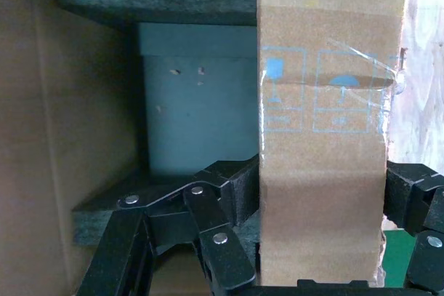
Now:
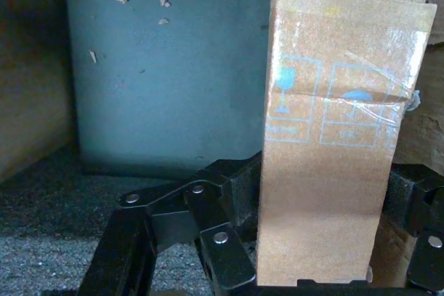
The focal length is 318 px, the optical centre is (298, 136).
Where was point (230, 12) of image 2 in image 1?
[240, 74]
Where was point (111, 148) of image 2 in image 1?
[168, 166]
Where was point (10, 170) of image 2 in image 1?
[112, 181]
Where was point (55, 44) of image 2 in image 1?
[135, 103]
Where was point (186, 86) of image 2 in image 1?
[215, 122]
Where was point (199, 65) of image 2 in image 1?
[223, 108]
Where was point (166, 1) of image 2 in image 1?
[202, 71]
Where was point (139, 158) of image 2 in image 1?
[187, 172]
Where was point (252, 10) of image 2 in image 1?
[253, 71]
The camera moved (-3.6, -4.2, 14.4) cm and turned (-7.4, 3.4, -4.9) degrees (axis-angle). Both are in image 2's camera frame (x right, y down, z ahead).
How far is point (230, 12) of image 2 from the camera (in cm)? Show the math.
Same point in image 1: (240, 74)
Lens distortion: small
With the camera's turn undone = (240, 74) rotated by (7.4, -3.4, 4.9) degrees = (225, 23)
Disparity in y = 23 − 12 = 11 px
Pixels from centre = 23 − 136 = -113 px
Depth = (focal length × move down − pixels from centre × move ahead) ÷ disparity = (318 × (-4.2) − (-113) × 14.4) ÷ 11 = (-1335.6 − (-1627.2)) ÷ 11 = 291.6 ÷ 11 = 26.5 cm
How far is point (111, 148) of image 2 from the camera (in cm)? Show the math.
Same point in image 1: (168, 166)
Lens distortion: small
With the camera's turn undone = (168, 166) rotated by (7.4, -3.4, 4.9) degrees = (145, 113)
Disparity in y = 113 − 148 = -35 px
Pixels from centre = 113 − 136 = -23 px
Depth = (focal length × move down − pixels from centre × move ahead) ÷ disparity = (318 × (-4.2) − (-23) × 14.4) ÷ (-35) = (-1335.6 − (-331.2)) ÷ (-35) = -1004.4 ÷ (-35) = 28.7 cm
